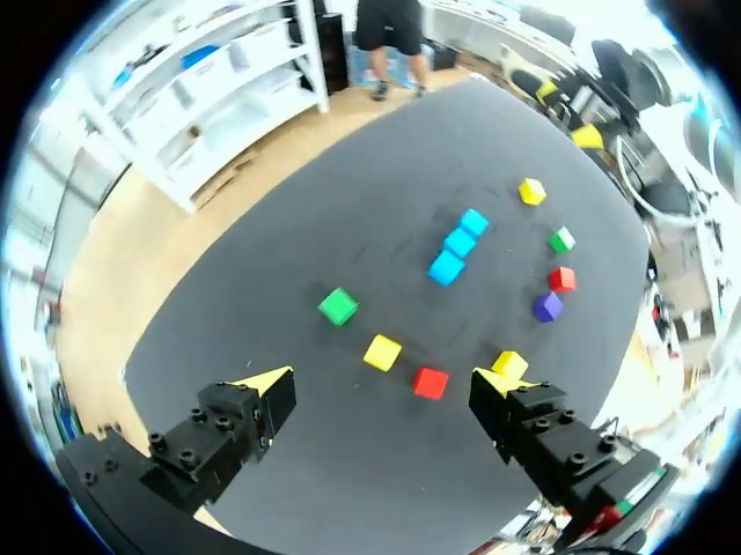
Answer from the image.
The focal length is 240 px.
Input: Suppose the image is cut in two down the middle and only the right piece is saved. Is the purple cube near (549, 306) in the saved piece?
Output: yes
Input: If a tool must reach the purple cube near (549, 306) from the side facing the green cube near (338, 306), is that right or left, from the camera's view?
Output: left
